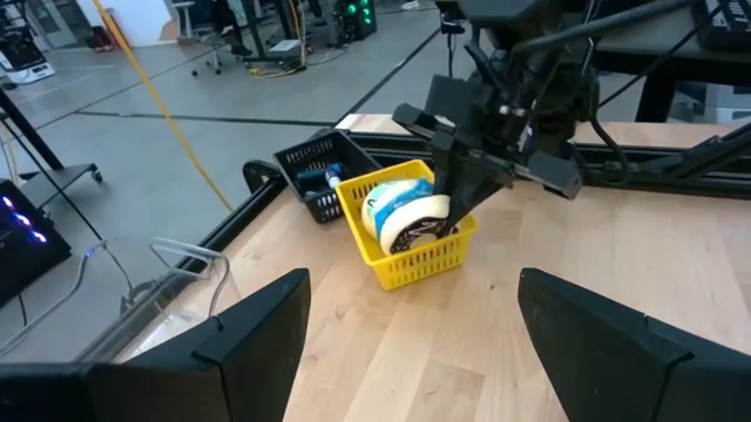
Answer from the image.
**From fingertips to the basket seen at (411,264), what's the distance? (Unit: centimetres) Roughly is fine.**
26

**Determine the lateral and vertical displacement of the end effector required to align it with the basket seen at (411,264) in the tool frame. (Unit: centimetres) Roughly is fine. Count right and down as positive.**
2, 11

